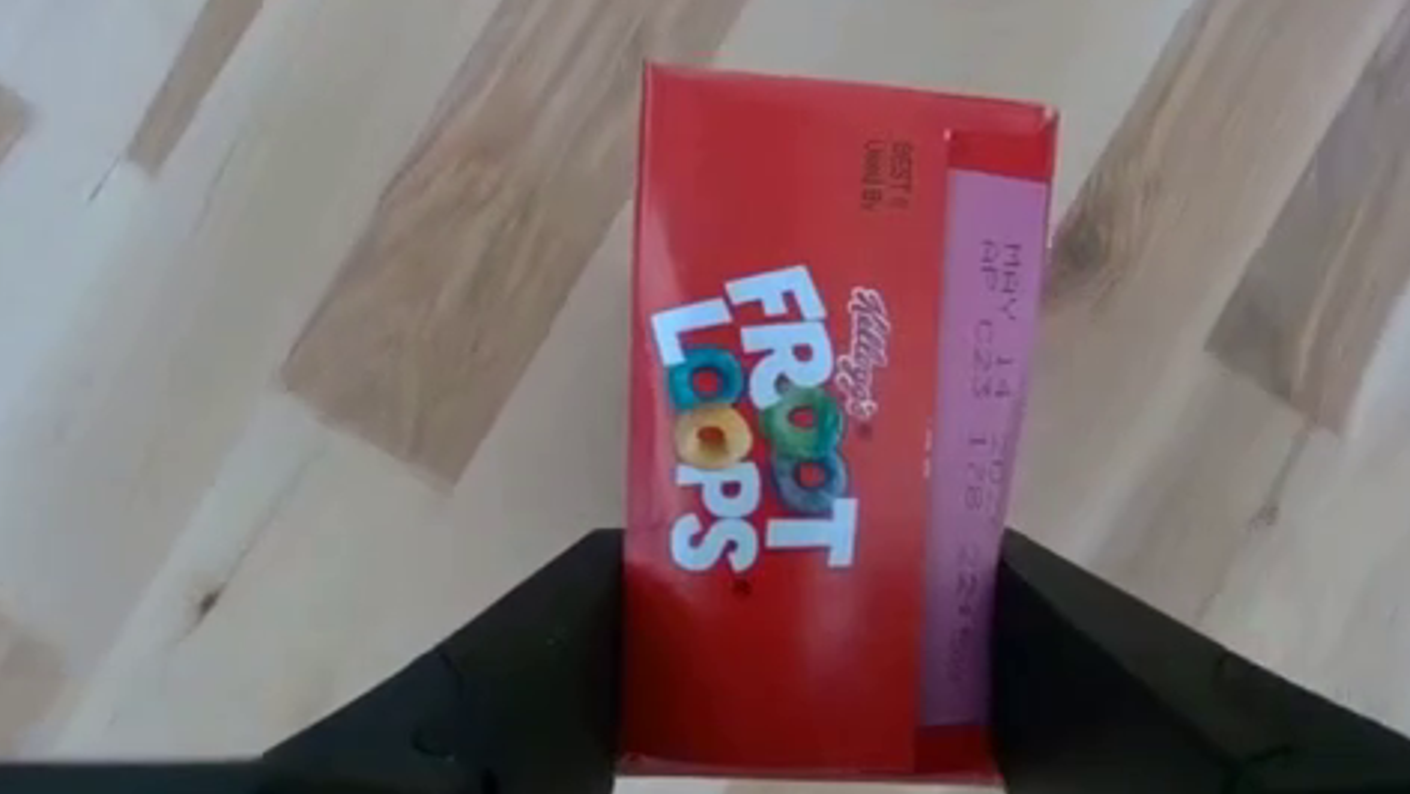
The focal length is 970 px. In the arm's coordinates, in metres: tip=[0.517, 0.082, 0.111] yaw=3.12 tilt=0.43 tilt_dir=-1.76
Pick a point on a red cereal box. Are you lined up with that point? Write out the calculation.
Red cereal box: pixel (843, 198)
Going straight down, the gripper lands at: (792, 575)
Gap right in the image ≈ 0.001 m
Gap up in the image ≈ 0.038 m
Image right, in the arm's axes = (cos(yaw), sin(yaw)) = (cos(3.12), sin(3.12)) = (-1.000, 0.022)
Image up, in the arm's axes = (-sin(yaw), cos(yaw)) = (-0.022, -1.000)
Move = gap right × image right + gap up × image up = 0.001 × (-1.000, 0.022) + 0.038 × (-0.022, -1.000) = (-0.002, -0.038) m
New position = tip + move = (0.517, 0.082) + (-0.002, -0.038) = (0.515, 0.044) m
Distance to move = √((-0.002)² + (-0.038)²) = 0.038 m
Lined up (within 0.02 m)? 0.038 ≥ 0.02, so no
